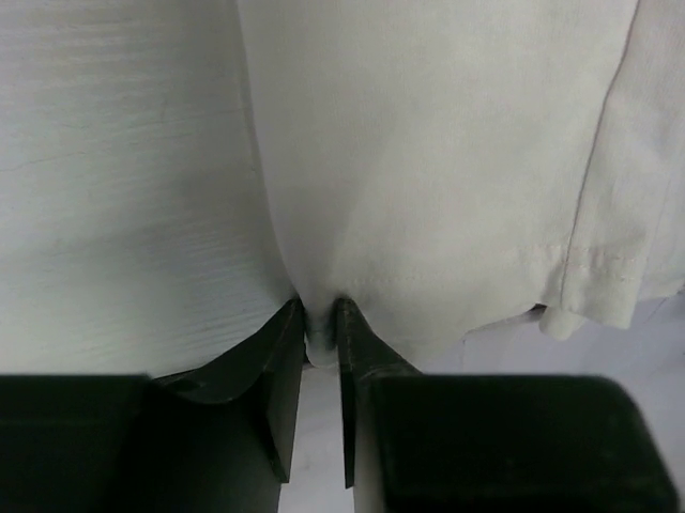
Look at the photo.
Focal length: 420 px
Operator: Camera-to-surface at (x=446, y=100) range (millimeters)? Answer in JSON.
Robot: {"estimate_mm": 113}
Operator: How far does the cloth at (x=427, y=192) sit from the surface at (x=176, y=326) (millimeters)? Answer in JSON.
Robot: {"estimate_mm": 92}
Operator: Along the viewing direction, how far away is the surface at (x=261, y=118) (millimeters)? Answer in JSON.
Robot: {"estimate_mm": 103}
